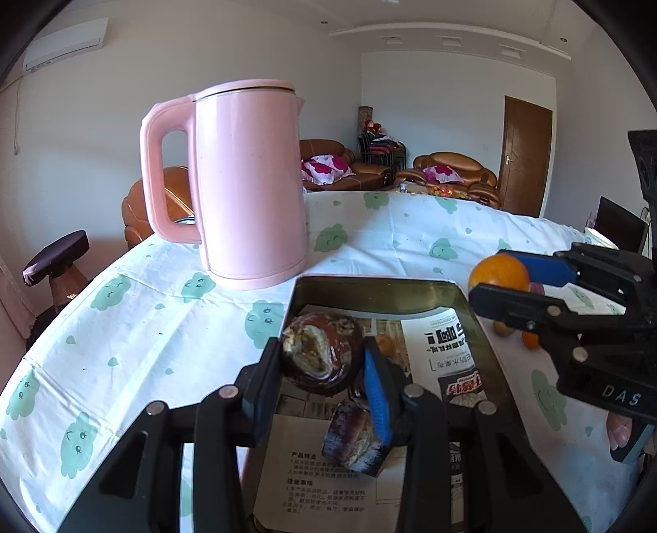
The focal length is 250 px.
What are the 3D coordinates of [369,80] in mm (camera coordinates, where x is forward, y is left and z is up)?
(3424, -869, 3650)

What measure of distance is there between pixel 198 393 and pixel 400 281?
7.56 inches

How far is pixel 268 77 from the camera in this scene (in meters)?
2.199

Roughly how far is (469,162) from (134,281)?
13.323ft

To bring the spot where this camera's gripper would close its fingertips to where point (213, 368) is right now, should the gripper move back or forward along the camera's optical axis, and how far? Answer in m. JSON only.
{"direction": "forward", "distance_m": 0.053}

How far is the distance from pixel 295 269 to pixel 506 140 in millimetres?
4432

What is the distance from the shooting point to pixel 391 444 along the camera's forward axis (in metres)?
0.063

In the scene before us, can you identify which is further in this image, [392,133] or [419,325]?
[392,133]

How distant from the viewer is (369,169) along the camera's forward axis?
10.629 ft

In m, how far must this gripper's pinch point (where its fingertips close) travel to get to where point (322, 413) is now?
0.059

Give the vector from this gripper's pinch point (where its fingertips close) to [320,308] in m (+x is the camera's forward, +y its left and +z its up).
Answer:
(0.106, 0.001, 0.008)

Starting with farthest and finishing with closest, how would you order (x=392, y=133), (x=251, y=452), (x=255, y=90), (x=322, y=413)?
(x=392, y=133)
(x=255, y=90)
(x=322, y=413)
(x=251, y=452)

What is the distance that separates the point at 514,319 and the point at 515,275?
0.032 m

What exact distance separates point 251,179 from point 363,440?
238mm

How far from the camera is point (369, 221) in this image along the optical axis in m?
0.385

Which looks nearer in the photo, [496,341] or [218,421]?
[218,421]

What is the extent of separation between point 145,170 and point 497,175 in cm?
447.3

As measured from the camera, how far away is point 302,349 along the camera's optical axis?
0.103 metres

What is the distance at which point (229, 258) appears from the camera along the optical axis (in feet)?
0.879

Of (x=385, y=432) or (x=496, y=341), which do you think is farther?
(x=496, y=341)

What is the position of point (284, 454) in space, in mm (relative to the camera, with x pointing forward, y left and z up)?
(126, 23, -107)

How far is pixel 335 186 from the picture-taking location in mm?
2447

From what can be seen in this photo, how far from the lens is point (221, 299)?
264 mm

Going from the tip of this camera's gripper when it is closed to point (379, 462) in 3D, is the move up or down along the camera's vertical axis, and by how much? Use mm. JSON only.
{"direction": "down", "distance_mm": 56}

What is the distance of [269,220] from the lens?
260 mm

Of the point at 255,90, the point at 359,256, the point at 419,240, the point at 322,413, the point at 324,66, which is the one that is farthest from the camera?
the point at 324,66

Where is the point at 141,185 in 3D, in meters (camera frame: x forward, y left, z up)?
(1.078, 1.016, 0.539)
